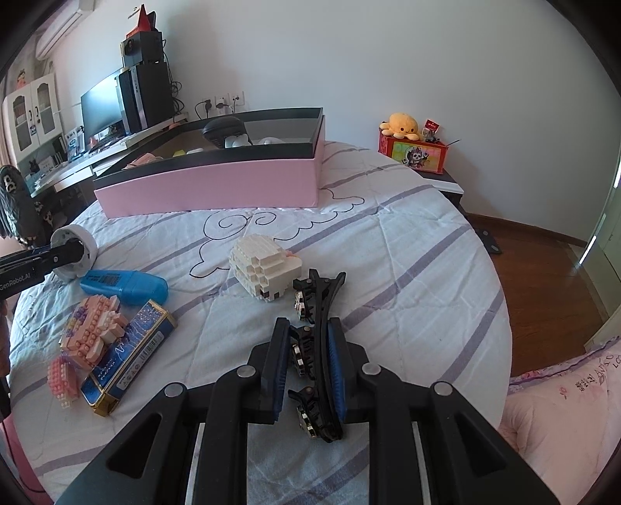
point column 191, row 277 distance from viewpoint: 15.3 cm
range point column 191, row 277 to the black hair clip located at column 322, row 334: 10.1 cm
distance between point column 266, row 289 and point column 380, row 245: 8.9 cm
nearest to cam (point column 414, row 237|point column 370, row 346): Point column 370, row 346
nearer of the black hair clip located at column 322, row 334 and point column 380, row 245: The black hair clip located at column 322, row 334
